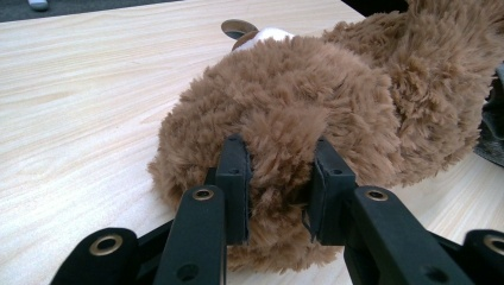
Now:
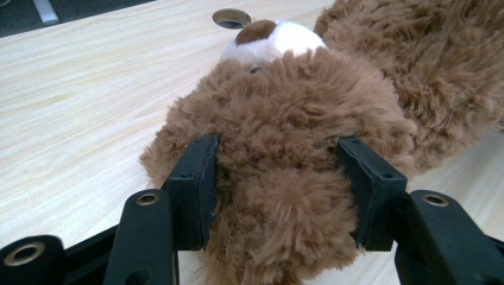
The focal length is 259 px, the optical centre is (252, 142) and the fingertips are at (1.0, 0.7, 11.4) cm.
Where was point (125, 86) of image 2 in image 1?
[131, 88]
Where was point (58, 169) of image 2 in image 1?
[56, 172]
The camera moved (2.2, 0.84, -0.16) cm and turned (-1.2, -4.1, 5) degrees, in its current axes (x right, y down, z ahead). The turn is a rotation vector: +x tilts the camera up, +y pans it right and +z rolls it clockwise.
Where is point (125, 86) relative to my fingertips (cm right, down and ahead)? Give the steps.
Same point in image 1: (131, 88)
Lens distortion: small
Without the rotation = (131, 88) rotated by (1.2, 4.1, -5) degrees = (148, 94)
Parallax in x = 148 - 125 = 23 px
Pixels from centre = 148 - 252 = -104 px
Depth = (focal length * move right - pixels from centre * move ahead) / parallax = (259 * 2.2 - (-104) * (-0.16)) / 23 = (569.8 - 16.64) / 23 = 553.16 / 23 = 24.1 cm
Right of the camera = (x - centre x) * depth / focal length = (125 - 252) * 24.1 / 259 = -11.8 cm
Down from the camera = (y - centre y) * depth / focal length = (86 - 142) * 24.1 / 259 = -5.2 cm
Offset = (right, down, depth) - fingertips = (-11.8, -5.2, 24.1) - (1.0, 0.7, 11.4) = (-12.8, -5.9, 12.7) cm
Between the fingers? no
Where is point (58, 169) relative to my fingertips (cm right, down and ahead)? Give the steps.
Same point in image 1: (56, 172)
Lens distortion: small
Without the rotation = (56, 172) rotated by (1.2, 4.1, -5) degrees = (87, 180)
Parallax in x = 87 - 58 = 29 px
Pixels from centre = 87 - 252 = -165 px
Depth = (focal length * move right - pixels from centre * move ahead) / parallax = (259 * 2.2 - (-165) * (-0.16)) / 29 = (569.8 - 26.4) / 29 = 543.4 / 29 = 18.7 cm
Right of the camera = (x - centre x) * depth / focal length = (58 - 252) * 18.7 / 259 = -14.0 cm
Down from the camera = (y - centre y) * depth / focal length = (169 - 142) * 18.7 / 259 = 1.9 cm
Offset = (right, down, depth) - fingertips = (-14.0, 1.9, 18.7) - (1.0, 0.7, 11.4) = (-15.0, 1.2, 7.3) cm
Between the fingers? no
